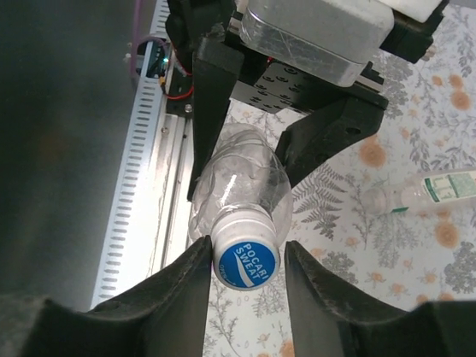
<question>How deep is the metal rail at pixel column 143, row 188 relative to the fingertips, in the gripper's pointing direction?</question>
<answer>0.248 meters</answer>
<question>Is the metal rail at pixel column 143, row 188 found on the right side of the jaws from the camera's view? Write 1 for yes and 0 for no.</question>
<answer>0</answer>
